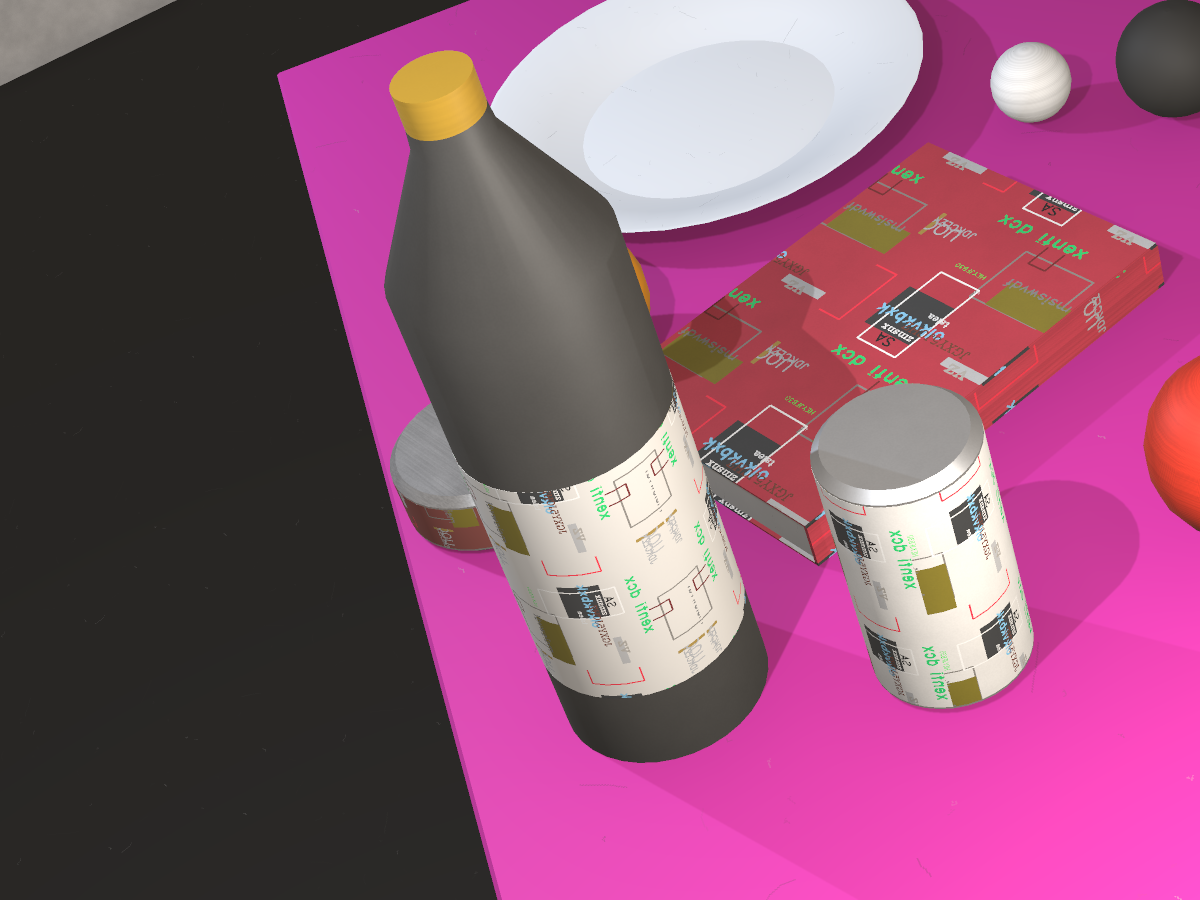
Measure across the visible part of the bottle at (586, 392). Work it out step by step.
Real span ≈ 8.5 cm
Opposite edges: (452, 450), (664, 359)
Span in pixels = √((664 − 452)² + (450 − 359)²) = 231 px
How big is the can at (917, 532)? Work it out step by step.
Real span ≈ 13.2 cm
Opposite edges: (882, 387), (960, 706)
Span in pixels = √((960 − 882)² + (706 − 387)²) = 328 px
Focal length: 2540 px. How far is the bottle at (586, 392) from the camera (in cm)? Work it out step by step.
Distance = focal length × real span / span in pixels = 2540 × 8.5 / 231 = 93.5 cm
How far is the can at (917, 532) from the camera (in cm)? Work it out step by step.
Distance = focal length × real span / span in pixels = 2540 × 13.2 / 328 = 102.2 cm
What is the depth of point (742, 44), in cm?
139.5
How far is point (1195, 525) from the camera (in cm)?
101.2
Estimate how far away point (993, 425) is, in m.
1.122
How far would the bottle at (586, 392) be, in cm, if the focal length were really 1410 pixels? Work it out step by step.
Distance = focal length × real span / span in pixels = 1410 × 8.5 / 231 = 51.9 cm
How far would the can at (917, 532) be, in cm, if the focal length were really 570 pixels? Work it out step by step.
Distance = focal length × real span / span in pixels = 570 × 13.2 / 328 = 22.9 cm
